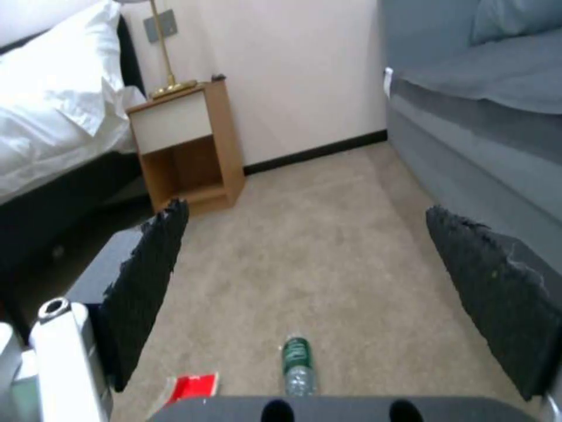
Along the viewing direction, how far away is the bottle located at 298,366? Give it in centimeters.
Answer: 49.1 centimeters
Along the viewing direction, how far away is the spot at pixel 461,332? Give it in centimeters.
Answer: 53.7 centimeters
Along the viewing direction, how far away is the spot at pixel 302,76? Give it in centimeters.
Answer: 153.9 centimeters
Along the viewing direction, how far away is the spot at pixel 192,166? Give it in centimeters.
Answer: 163.9 centimeters
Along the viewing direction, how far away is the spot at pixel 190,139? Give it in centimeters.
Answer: 128.9 centimeters
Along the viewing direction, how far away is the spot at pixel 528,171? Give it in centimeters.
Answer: 43.9 centimeters
